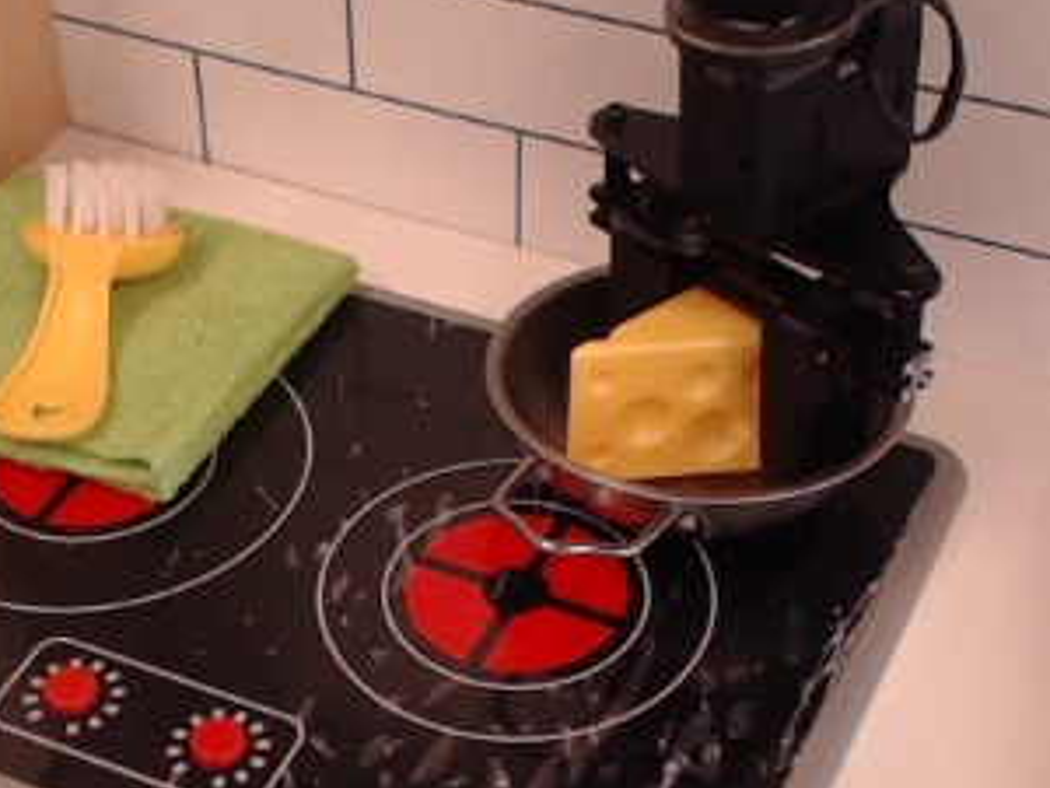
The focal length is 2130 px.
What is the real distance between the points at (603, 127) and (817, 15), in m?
0.076
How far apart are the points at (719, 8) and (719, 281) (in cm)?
7.4
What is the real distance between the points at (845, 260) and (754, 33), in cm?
5.1
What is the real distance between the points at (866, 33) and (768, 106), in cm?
2.8
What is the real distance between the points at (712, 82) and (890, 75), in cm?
4.0
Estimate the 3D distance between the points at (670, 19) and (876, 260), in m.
0.066
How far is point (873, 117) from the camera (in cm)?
45.9
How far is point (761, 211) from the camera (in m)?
0.454
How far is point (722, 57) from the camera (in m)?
0.429
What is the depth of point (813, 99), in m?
0.443
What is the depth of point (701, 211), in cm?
46.7
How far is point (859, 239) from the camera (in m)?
0.452
